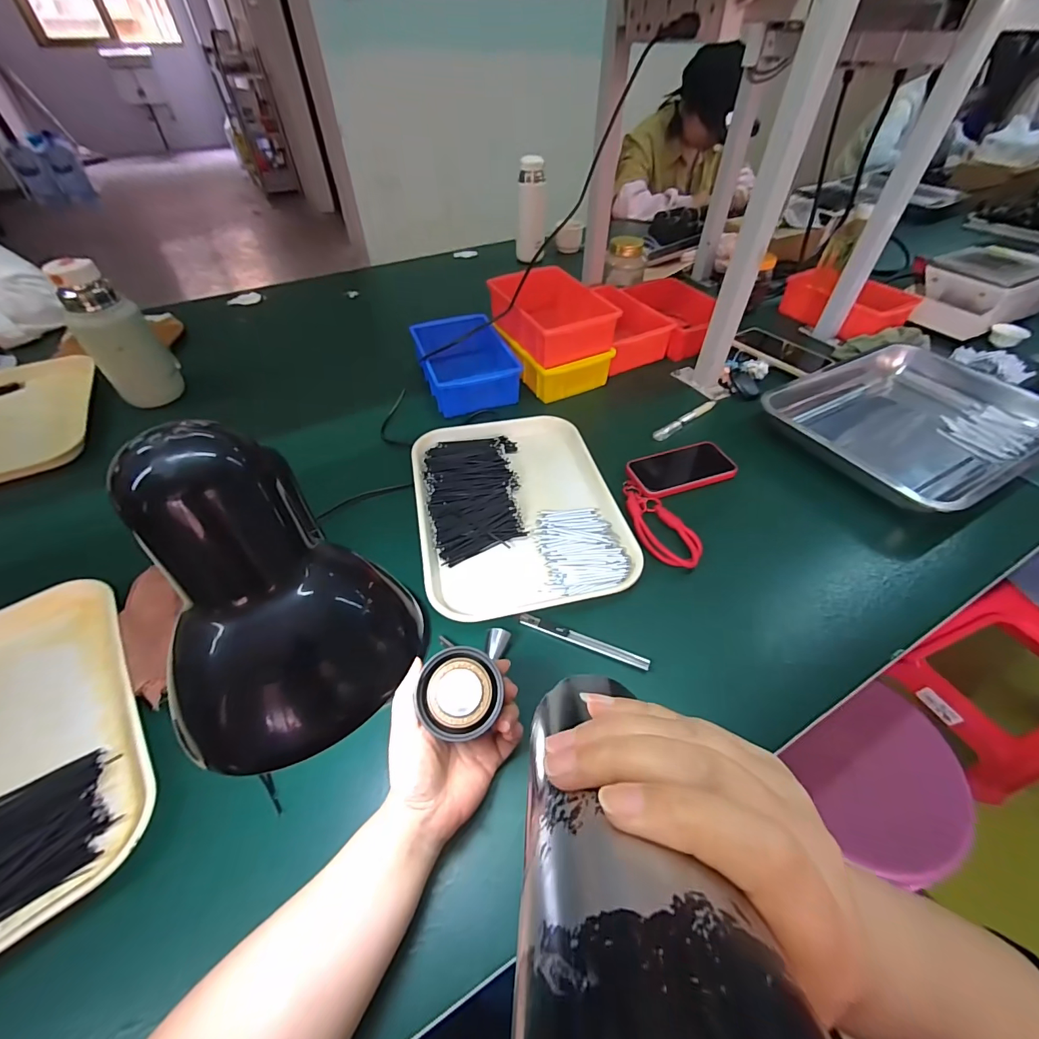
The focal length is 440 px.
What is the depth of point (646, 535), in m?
0.509
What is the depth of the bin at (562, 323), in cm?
69.7
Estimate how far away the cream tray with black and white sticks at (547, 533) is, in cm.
53.5
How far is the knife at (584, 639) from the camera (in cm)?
42.2
